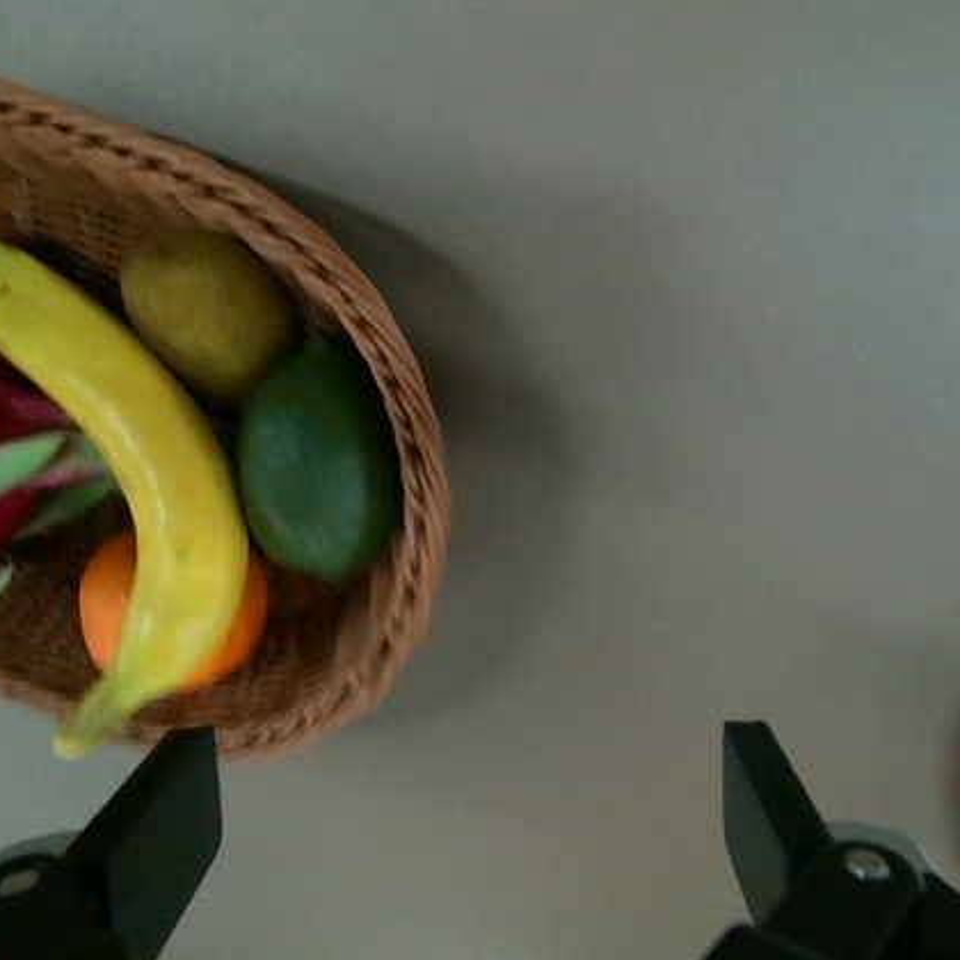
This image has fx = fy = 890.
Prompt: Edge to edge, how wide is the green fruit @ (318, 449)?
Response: Something like 5.6 centimetres.

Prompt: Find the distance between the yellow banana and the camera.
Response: Somewhere near 31.4 centimetres.

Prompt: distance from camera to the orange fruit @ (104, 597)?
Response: About 33.8 centimetres from the camera.

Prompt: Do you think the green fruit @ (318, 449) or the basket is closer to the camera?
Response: The green fruit is in front.

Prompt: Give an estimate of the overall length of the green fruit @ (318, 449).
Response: My estimate is 8.4 centimetres.

